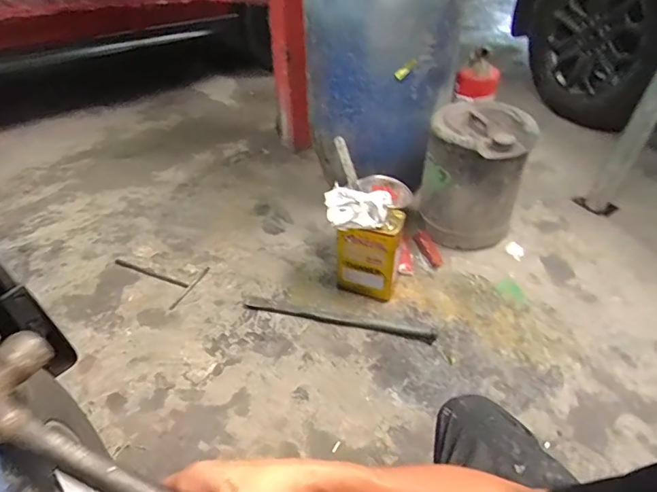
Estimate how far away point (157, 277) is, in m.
1.502
